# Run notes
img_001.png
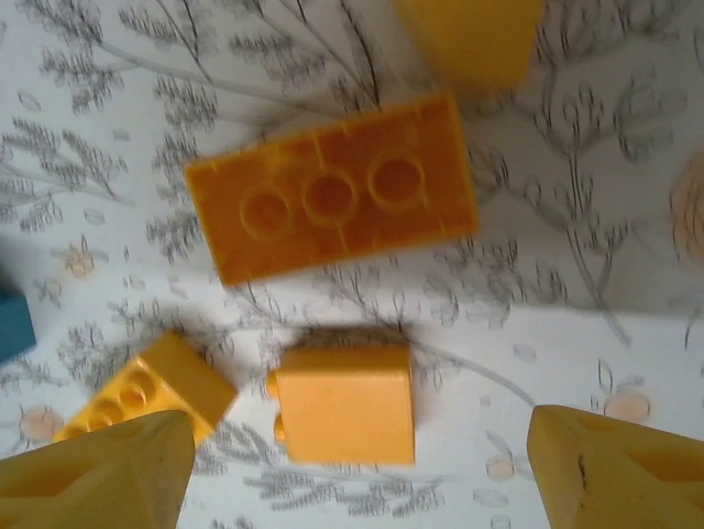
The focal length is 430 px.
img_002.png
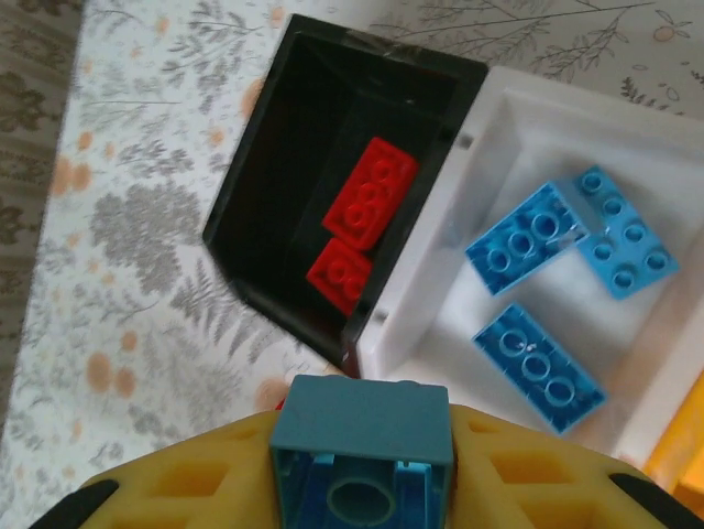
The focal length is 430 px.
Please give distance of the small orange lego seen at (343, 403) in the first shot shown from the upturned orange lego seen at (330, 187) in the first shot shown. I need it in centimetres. 6.1 centimeters
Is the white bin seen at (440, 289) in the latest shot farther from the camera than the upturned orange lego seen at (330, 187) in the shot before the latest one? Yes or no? Yes
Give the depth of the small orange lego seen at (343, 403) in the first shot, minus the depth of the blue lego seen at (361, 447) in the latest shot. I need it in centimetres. 4.7 centimeters
